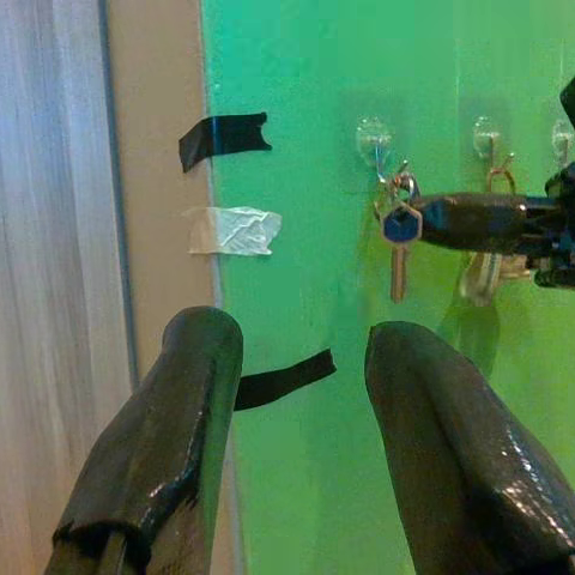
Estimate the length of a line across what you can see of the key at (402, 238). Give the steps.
Real span ≈ 4.8 cm
Endpoints: (402, 203), (402, 298)
Span in the image = 298 − 203 = 95 px
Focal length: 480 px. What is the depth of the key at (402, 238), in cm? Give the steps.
Depth = focal length × real span / span in the image = 480 × 4.8 / 95 = 24.3 cm
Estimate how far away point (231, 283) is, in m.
0.208
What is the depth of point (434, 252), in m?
0.251
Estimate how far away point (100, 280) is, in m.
0.328
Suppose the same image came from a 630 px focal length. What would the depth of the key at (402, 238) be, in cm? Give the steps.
Depth = focal length × real span / span in the image = 630 × 4.8 / 95 = 31.8 cm
